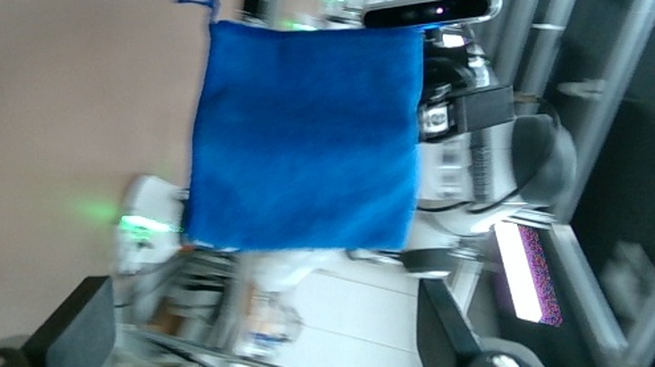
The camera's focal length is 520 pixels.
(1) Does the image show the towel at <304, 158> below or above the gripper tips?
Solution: above
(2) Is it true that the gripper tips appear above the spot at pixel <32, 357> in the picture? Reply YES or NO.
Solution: YES
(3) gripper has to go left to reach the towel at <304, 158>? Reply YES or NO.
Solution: NO
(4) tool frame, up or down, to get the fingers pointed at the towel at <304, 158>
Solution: up
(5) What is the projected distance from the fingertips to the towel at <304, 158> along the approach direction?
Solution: ~5.5 inches
